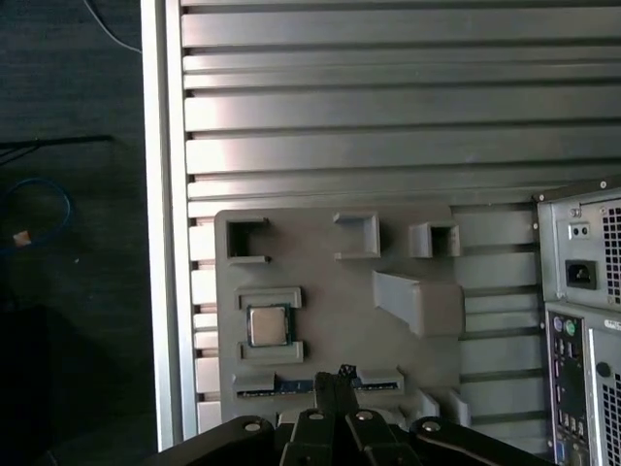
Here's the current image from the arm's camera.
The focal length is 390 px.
1. Give me the range from the camera to the memory stick near (291, 385).
That's 0.335 m.
2. Given the cpu near (269, 326) and pixel (100, 256), return the one farther from the camera.
The farther one is pixel (100, 256).
3. what is distance between pixel (439, 394) and the cpu near (269, 326)
Around 0.167 m, point to point.
4. How far away from the viewer does pixel (293, 244) sit?
0.349 m, roughly.
5. From the memory stick near (291, 385), how far is the grey parts holder near (330, 290)?
It's about 0.090 m.
6. camera to the grey parts holder near (330, 290) distance pls
Depth: 0.349 m.
7. How far do you reckon pixel (460, 23) is from pixel (365, 92)?
The distance is about 0.117 m.
8. depth from camera for pixel (460, 23)
Looks like 0.369 m.
